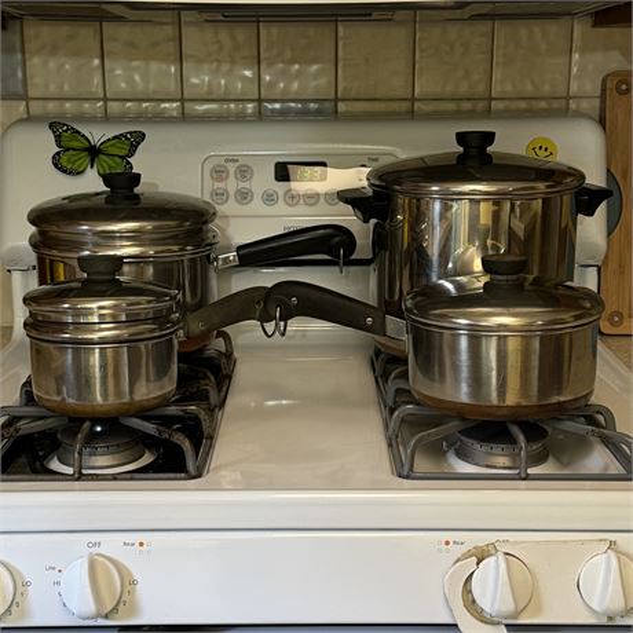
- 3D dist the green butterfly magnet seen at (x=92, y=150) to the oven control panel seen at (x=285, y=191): 0.25 metres
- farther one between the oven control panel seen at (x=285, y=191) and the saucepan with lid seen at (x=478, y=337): the oven control panel
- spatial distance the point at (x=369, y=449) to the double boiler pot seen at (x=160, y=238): 0.36 metres
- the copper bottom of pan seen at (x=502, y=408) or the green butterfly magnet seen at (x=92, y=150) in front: the copper bottom of pan
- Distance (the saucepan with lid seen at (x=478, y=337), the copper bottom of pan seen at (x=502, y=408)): 0.08 metres
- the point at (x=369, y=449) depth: 1.53 metres
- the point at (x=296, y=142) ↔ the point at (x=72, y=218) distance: 0.34 metres
